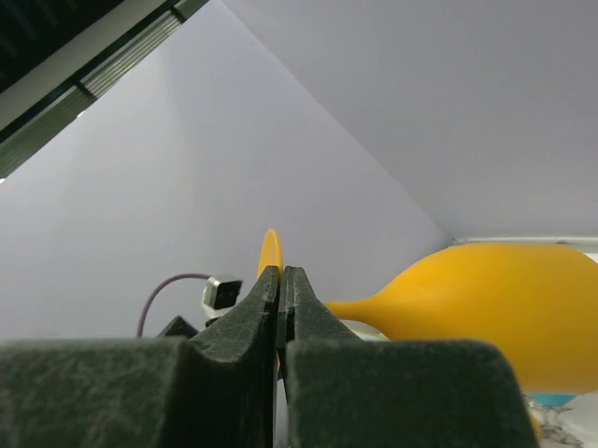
Operator: Is point [169, 133] or is point [450, 70] the farther one from the camera?
Robot: Point [169, 133] is further.
Operator: How much distance separates the camera from point [259, 241], in cm?
Robot: Point [259, 241] sits about 95.1 cm away.
Operator: In this image, which is closer: point [203, 177] or point [39, 55]?
Robot: Point [203, 177] is the nearer one.
Operator: What is the Euclidean distance between point [93, 56] and point [39, 55], in cm?
Robot: My estimate is 31.8 cm.
